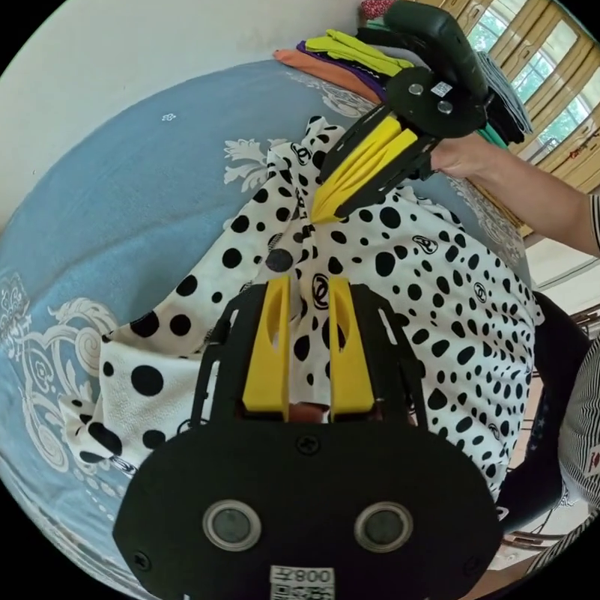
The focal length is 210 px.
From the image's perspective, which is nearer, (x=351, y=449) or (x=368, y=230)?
(x=351, y=449)

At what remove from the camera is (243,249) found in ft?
0.68

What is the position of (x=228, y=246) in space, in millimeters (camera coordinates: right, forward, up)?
(-72, 198, 52)

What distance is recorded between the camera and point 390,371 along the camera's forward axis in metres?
0.07

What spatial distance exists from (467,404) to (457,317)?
12.9 cm

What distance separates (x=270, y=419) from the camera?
6.4 centimetres

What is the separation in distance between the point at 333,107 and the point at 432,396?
0.58m

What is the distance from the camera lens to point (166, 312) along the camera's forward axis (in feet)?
0.56

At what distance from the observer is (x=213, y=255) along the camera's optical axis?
19.2 centimetres

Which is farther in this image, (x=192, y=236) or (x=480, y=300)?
(x=480, y=300)

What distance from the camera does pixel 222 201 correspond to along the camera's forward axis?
219 mm

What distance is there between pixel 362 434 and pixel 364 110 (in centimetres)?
63.3

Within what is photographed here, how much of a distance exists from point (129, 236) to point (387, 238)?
31.5cm

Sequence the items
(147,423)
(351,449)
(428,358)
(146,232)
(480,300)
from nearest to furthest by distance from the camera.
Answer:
(351,449) → (147,423) → (146,232) → (428,358) → (480,300)

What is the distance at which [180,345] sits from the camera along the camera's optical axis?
17.0 cm

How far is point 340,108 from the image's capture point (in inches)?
13.99

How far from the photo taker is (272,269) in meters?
0.21

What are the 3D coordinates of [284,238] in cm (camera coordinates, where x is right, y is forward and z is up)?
(-1.8, 22.7, 6.8)

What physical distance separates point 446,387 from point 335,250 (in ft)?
0.76

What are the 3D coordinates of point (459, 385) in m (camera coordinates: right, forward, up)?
(0.220, 0.227, -0.124)

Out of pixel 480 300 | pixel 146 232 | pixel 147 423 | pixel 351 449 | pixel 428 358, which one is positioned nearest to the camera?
pixel 351 449

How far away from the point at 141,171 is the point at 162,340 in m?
0.23

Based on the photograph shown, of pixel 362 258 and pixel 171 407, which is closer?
pixel 171 407
